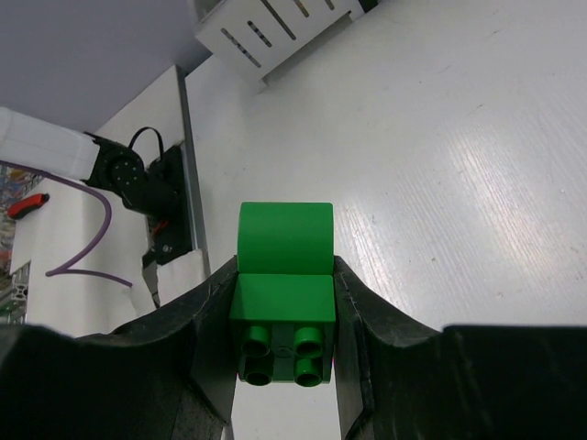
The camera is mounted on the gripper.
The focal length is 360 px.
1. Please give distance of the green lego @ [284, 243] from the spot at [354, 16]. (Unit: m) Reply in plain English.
Going straight from the green lego @ [284, 243] to the spot at [354, 16] covers 0.46 m.
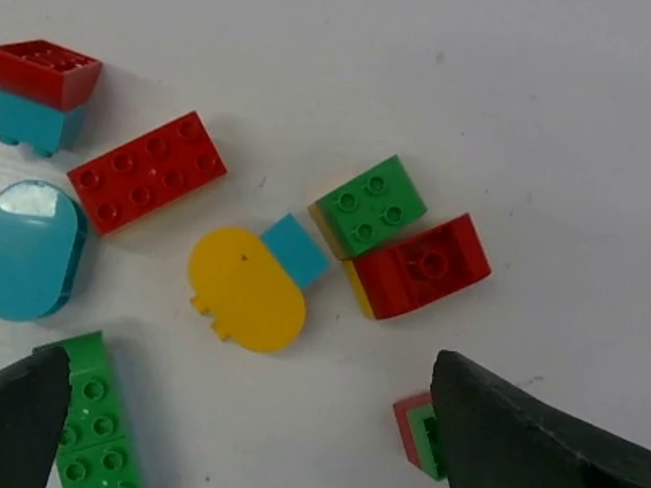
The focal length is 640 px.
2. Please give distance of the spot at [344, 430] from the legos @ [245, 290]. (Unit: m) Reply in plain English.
Going straight from the spot at [344, 430] to the legos @ [245, 290] covers 0.10 m.
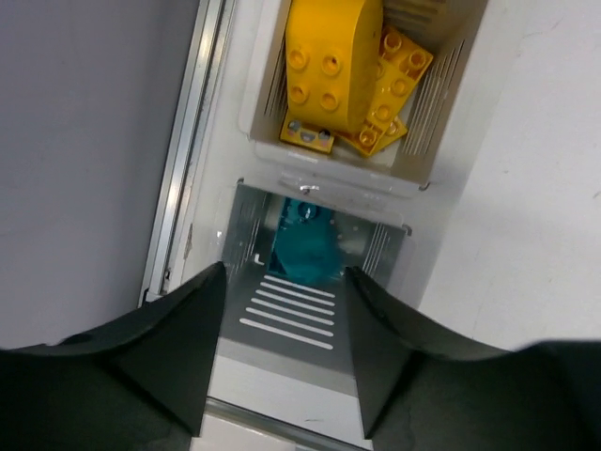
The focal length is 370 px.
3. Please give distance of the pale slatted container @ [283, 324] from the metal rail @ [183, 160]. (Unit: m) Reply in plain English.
Going straight from the pale slatted container @ [283, 324] to the metal rail @ [183, 160] covers 0.19 m.
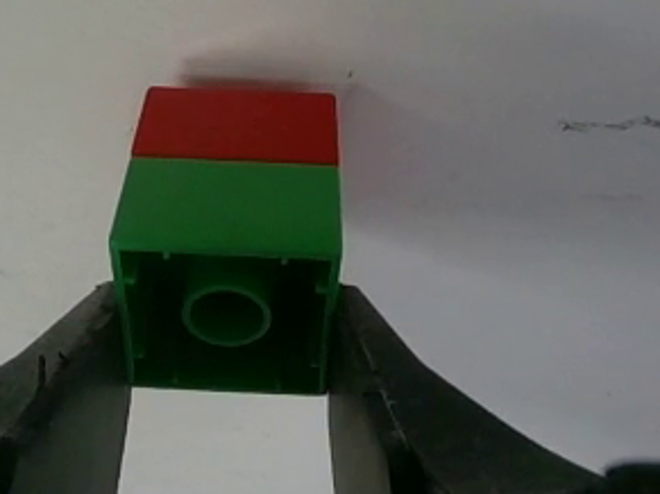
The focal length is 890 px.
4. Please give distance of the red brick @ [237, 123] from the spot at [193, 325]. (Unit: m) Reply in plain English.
Going straight from the red brick @ [237, 123] to the spot at [193, 325] covers 0.03 m.
